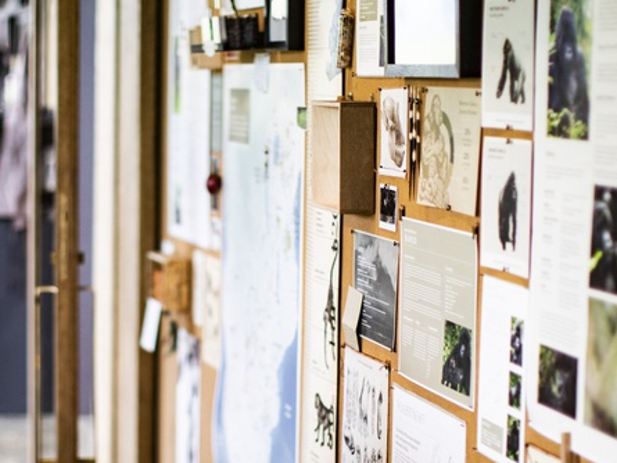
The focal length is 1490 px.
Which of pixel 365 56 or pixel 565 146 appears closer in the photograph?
pixel 565 146

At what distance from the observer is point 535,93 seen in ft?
7.42

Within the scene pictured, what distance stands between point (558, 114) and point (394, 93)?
66cm

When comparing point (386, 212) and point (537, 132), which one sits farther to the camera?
point (386, 212)

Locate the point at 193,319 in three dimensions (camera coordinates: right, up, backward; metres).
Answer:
(-0.33, -0.25, -4.26)

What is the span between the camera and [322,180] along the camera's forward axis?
3003 mm

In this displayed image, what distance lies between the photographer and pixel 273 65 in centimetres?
349

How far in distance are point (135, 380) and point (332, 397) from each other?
166cm

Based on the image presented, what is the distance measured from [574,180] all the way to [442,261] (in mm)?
507

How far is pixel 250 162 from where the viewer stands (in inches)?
145

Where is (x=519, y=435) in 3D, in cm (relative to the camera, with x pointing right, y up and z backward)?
(33, -32, -235)

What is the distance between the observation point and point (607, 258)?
2071mm

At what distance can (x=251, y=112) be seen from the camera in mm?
3654

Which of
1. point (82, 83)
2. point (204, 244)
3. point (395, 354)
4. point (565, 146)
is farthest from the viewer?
point (82, 83)

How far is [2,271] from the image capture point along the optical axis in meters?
7.02

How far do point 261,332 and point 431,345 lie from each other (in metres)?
0.99

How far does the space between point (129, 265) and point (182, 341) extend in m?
0.45

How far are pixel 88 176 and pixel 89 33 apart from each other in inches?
26.0

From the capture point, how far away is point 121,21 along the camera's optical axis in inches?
184

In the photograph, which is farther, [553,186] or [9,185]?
[9,185]

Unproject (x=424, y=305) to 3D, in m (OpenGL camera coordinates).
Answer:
(0.21, -0.13, -2.71)

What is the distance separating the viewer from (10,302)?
7.03m

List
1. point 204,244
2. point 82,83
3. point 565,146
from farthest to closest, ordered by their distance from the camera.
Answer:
point 82,83
point 204,244
point 565,146
